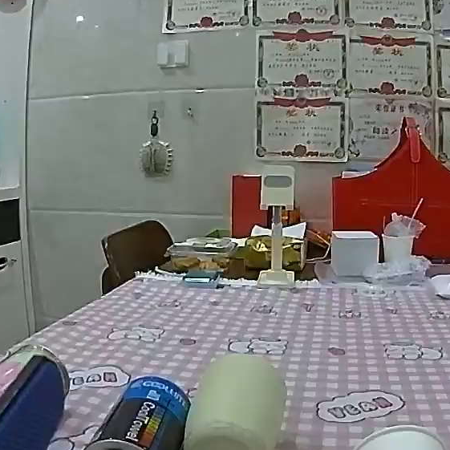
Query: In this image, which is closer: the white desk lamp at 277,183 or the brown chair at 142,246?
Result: The white desk lamp
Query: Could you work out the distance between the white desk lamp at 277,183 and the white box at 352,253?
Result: Roughly 230 mm
